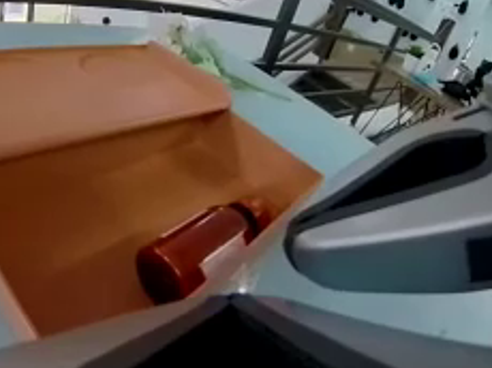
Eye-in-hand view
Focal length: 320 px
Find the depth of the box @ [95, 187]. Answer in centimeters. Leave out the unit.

24.2

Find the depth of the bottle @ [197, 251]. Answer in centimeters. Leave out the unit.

17.5

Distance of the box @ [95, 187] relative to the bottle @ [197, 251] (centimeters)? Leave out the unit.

11.2

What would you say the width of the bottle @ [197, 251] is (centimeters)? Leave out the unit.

3.6

